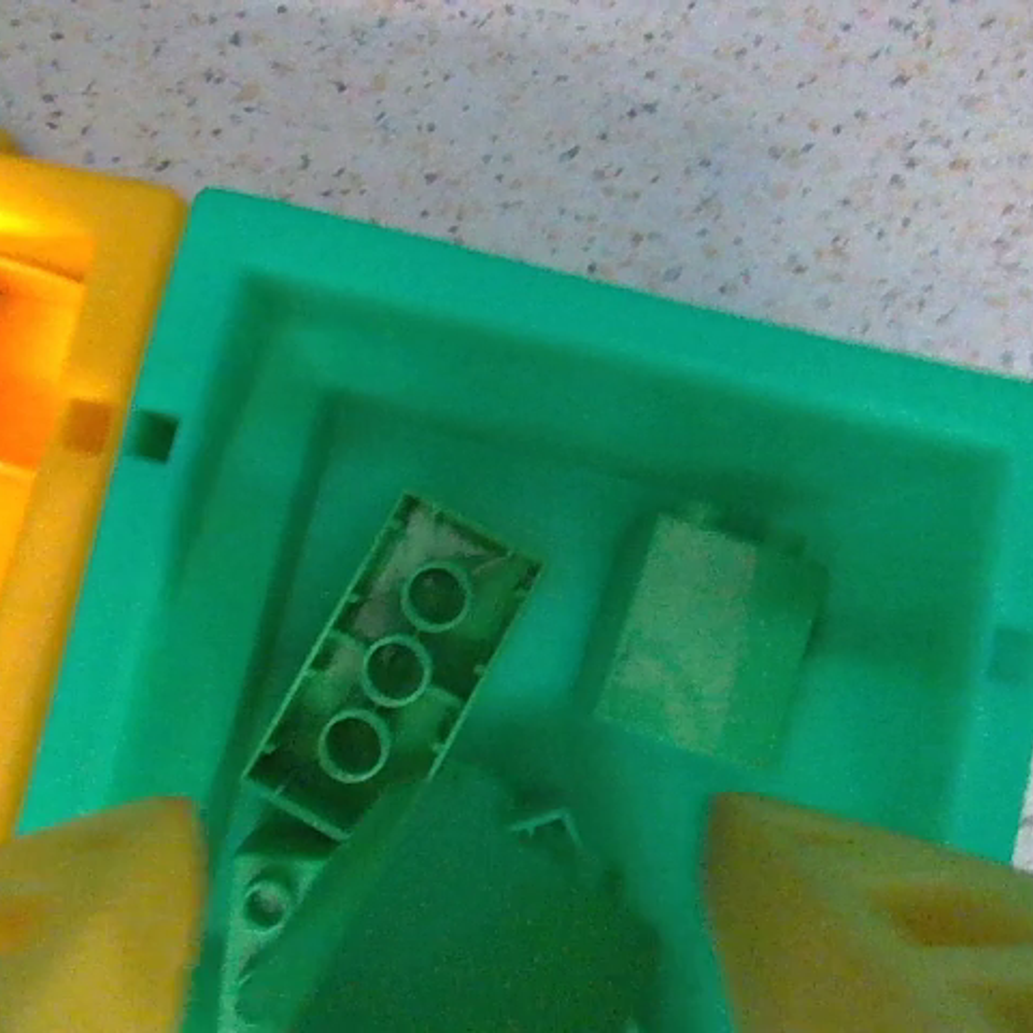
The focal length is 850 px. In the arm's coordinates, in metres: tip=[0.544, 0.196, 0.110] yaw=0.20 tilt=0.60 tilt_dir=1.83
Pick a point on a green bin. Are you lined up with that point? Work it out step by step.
Green bin: at (605, 302)
Where the gripper would land if lowered straight down: (464, 746)
Error right in the image ≈ 0.020 m
Error up in the image ≈ 0.065 m
Image right, in the arm's axes = (cos(yaw), sin(yaw)) = (cos(0.20), sin(0.20)) = (0.980, 0.199)
Image up, in the arm's axes = (-sin(yaw), cos(yaw)) = (-0.199, 0.980)
Move = error right × image right + error up × image up = 0.020 × (0.980, 0.199) + 0.065 × (-0.199, 0.980) = (0.007, 0.068) m
Goal = tip + move = (0.544, 0.196) + (0.007, 0.068) = (0.551, 0.264) m
Length of the move = √(0.007² + 0.068²) = 0.068 m
Lined up (within 0.02 m)? 0.068 ≥ 0.02, so no
